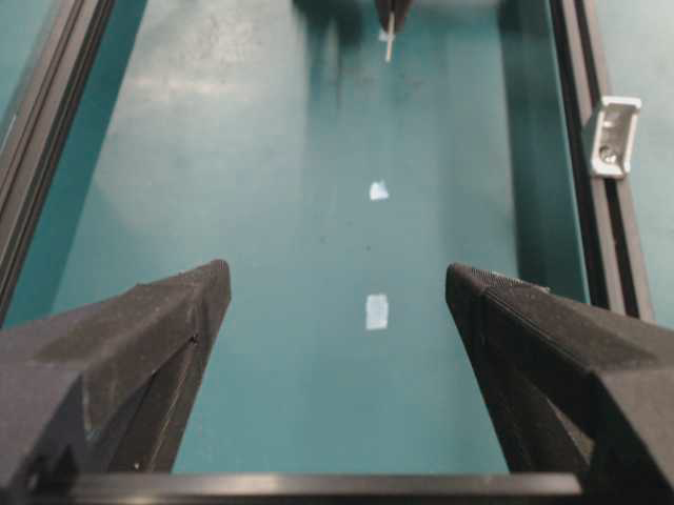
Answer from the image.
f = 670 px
The estimated depth of the spot at pixel 204,71 from the camera is 40.2cm.
The distance from the camera to the spot at pixel 152,219 comes out to 34.9cm.
The spot at pixel 615,486 and the spot at pixel 555,43 sit about 36.3cm from each other.
Between the spot at pixel 248,123 and the spot at pixel 439,300, the more distant from the lens is the spot at pixel 248,123.
In camera coordinates, the spot at pixel 615,486 has a depth of 8.4cm.
The spot at pixel 439,300 and the spot at pixel 248,123 sit about 14.9cm from each other.
The depth at the spot at pixel 364,82 is 40.1cm.
The straight-line distance between the spot at pixel 204,71 and the spot at pixel 364,82 is 9.6cm.
